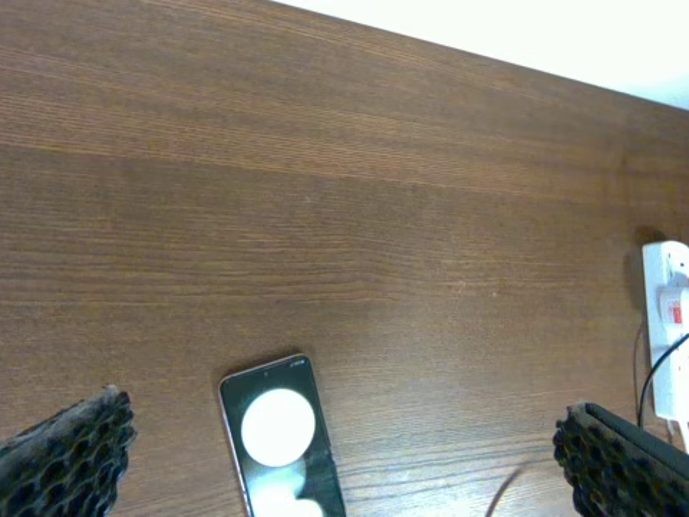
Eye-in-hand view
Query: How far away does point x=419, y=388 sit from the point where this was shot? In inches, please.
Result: 16.1
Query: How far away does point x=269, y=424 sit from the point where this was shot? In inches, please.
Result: 13.7
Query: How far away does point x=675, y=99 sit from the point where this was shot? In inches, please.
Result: 23.5
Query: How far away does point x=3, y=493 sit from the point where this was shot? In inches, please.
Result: 2.5
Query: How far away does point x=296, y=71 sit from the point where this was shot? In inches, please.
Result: 15.5
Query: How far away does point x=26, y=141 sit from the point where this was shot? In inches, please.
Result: 12.2
